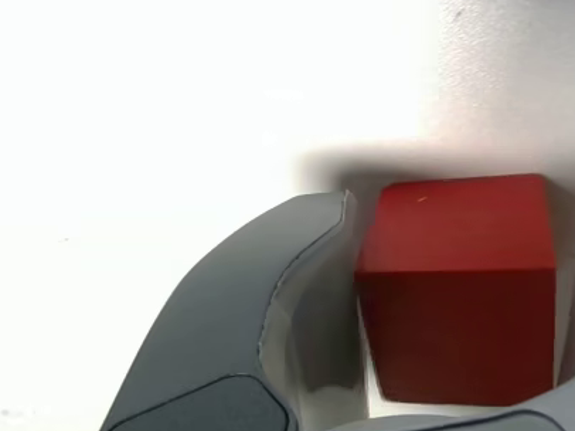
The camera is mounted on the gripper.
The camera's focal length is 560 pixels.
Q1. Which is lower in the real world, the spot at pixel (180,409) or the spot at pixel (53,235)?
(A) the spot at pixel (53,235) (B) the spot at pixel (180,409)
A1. A

